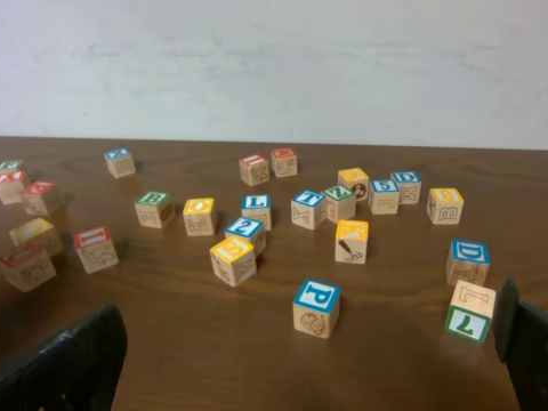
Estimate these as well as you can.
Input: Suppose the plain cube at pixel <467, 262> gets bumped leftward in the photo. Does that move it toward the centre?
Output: yes
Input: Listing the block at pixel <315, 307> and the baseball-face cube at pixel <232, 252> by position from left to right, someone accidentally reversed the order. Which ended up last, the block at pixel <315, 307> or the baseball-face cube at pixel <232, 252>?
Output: the baseball-face cube
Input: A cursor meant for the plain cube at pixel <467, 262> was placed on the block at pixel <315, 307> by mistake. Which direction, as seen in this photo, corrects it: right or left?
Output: right
